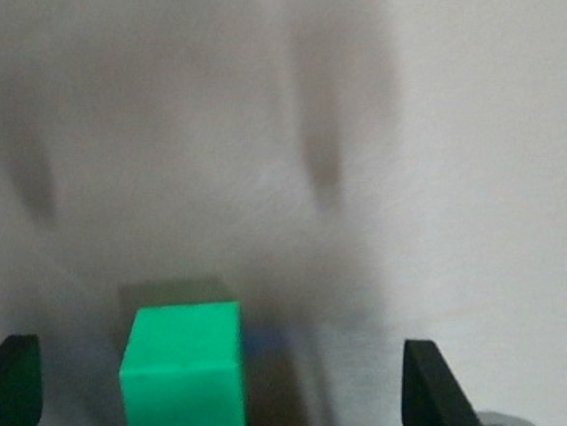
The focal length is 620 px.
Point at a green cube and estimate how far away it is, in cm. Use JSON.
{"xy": [181, 372], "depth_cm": 15.9}
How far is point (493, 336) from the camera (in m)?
0.218
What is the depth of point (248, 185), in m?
0.191
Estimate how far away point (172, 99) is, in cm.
18.0
